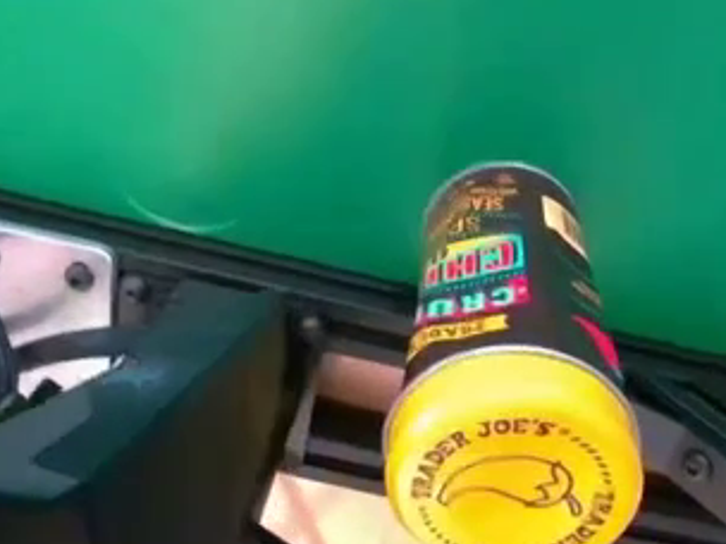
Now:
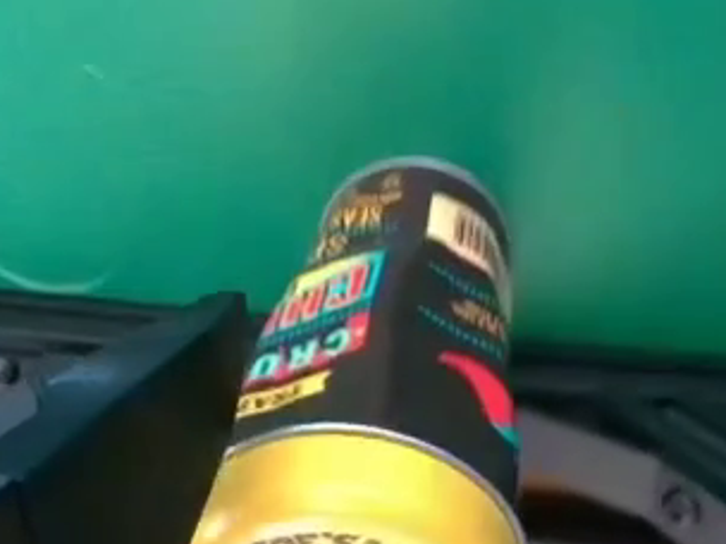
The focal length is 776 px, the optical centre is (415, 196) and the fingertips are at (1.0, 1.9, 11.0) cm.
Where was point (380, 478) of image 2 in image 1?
[557, 386]
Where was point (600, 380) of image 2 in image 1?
[637, 362]
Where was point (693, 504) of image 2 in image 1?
[708, 463]
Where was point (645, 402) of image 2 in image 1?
[671, 382]
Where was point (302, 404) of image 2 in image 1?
[489, 335]
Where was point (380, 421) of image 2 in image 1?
[554, 348]
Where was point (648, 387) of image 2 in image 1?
[665, 371]
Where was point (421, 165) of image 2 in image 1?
[524, 169]
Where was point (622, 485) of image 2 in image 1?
[649, 443]
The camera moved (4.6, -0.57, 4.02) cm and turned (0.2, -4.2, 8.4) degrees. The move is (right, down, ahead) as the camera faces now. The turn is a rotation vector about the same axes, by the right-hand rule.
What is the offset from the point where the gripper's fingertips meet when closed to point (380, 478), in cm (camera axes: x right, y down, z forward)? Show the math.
Match in image 1: (557, 386)
Lens distortion: small
Corrected for the turn = (557, 386) rotated by (-0.2, 4.2, -8.4) degrees = (644, 365)
Shift in x = 644 − 380 = 264 px
Pixels from centre = 644 − 415 = 229 px
Depth = (focal length × move right − pixels from centre × move ahead) ÷ shift = (776 × 4.6 − 229 × 4.02) ÷ 264 = (3569.6 − 920.58) ÷ 264 = 2649.02 ÷ 264 = 10.0 cm
Right of the camera = (x − centre x) × depth ÷ focal length = (380 − 415) × 10.0 ÷ 776 = -0.5 cm
Down from the camera = (y − centre y) × depth ÷ focal length = (478 − 196) × 10.0 ÷ 776 = 3.6 cm
Offset = (right, down, depth) − fingertips = (-0.5, 3.6, 10.0) − (1.0, 1.9, 11.0) = (-1.5, 1.7, -1.0) cm
Between the fingers? maybe
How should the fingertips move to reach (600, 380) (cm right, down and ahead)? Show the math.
Match in image 1: (637, 362)
Lens distortion: small
Corrected for the turn = (637, 362) rotated by (-0.2, 4.2, -8.4) degrees = (723, 330)
Shift in x = 723 − 600 = 123 px
Pixels from centre = 723 − 415 = 308 px
Depth = (focal length × move right − pixels from centre × move ahead) ÷ shift = (776 × 4.6 − 308 × 4.02) ÷ 123 = (3569.6 − 1238.16) ÷ 123 = 2331.44 ÷ 123 = 19.0 cm
Right of the camera = (x − centre x) × depth ÷ focal length = (600 − 415) × 19.0 ÷ 776 = 4.5 cm
Down from the camera = (y − centre y) × depth ÷ focal length = (380 − 196) × 19.0 ÷ 776 = 4.5 cm
Offset = (right, down, depth) − fingertips = (4.5, 4.5, 19.0) − (1.0, 1.9, 11.0) = (3.5, 2.6, 8.0) cm
Between the fingers? no
